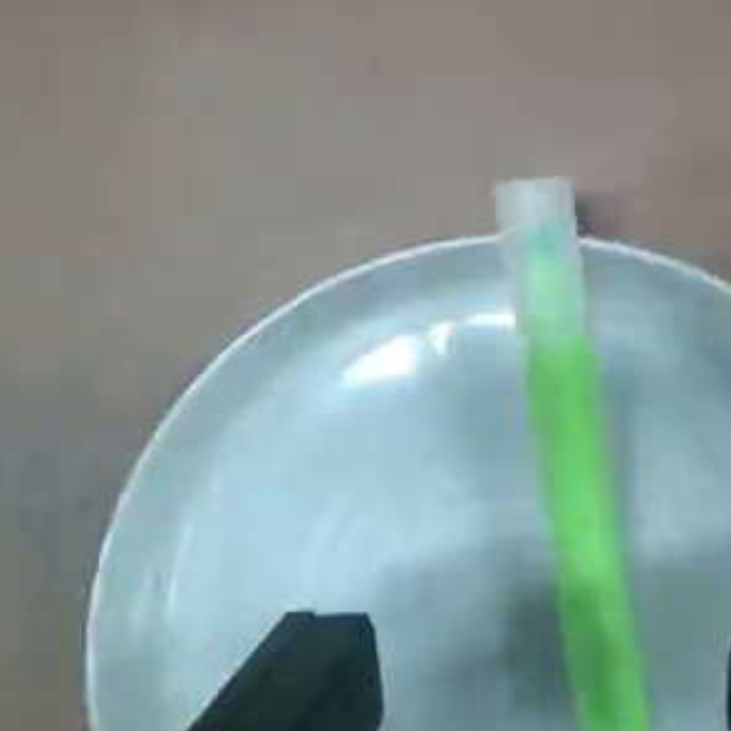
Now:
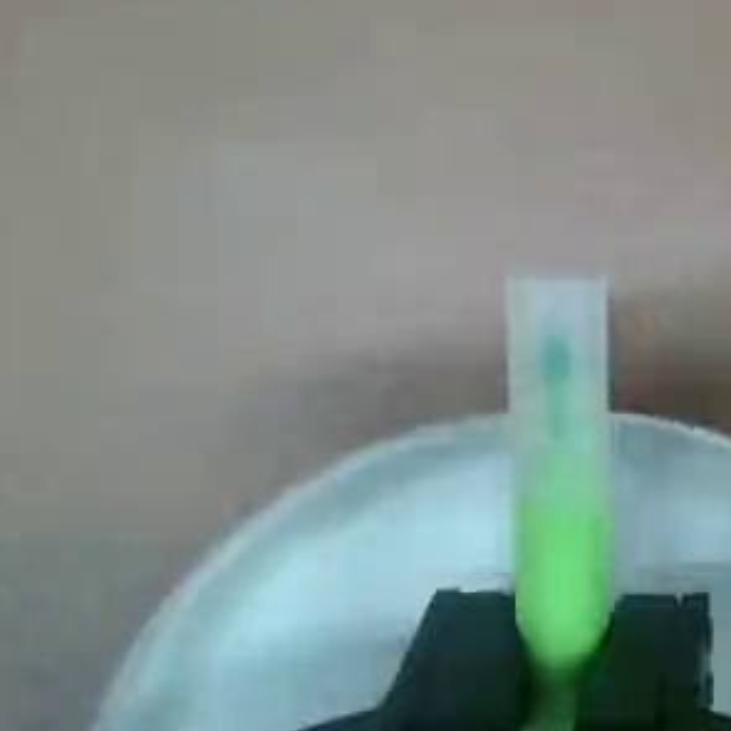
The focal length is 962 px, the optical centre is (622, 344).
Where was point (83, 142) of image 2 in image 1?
[19, 36]
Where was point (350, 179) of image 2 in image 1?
[271, 53]
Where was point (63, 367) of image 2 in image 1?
[18, 247]
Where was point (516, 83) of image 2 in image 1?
out of view
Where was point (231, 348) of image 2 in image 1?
[173, 217]
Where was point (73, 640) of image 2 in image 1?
[49, 498]
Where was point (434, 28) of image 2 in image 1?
out of view
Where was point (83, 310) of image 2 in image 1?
[32, 193]
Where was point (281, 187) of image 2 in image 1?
[207, 64]
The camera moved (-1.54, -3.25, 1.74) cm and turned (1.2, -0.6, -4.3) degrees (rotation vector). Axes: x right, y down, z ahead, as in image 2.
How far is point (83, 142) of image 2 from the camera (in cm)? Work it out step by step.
Same point in image 1: (19, 36)
Lens distortion: too large to triangulate
Depth ≈ 20.0 cm
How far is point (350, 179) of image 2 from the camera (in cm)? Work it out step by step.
Same point in image 1: (271, 53)
Lens distortion: small
Without the rotation = (271, 53) rotated by (-1.2, 0.6, 4.3) degrees = (306, 51)
Shift in y = 51 - 179 = -128 px
Pixels from centre = 51 - 344 = -293 px
Depth = (focal length · move down - pixels from centre · move ahead) / shift = (962 · (-3.25) - (-293) · 1.74) / (-128) = (-3126.5 - (-509.82)) / (-128) = -2616.68 / (-128) = 20.4 cm
